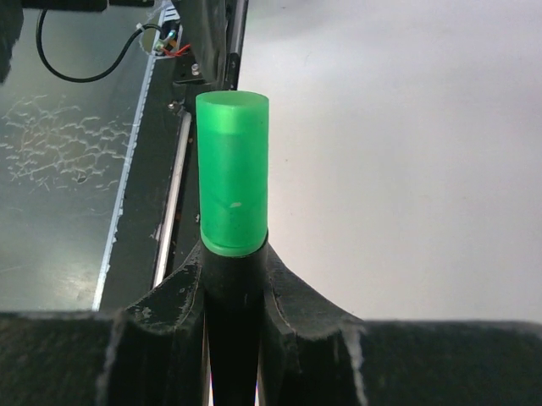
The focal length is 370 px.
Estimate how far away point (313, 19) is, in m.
0.446
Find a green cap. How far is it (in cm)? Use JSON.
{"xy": [231, 112], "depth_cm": 7.1}
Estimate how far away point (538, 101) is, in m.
0.333
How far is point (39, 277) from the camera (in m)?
0.428
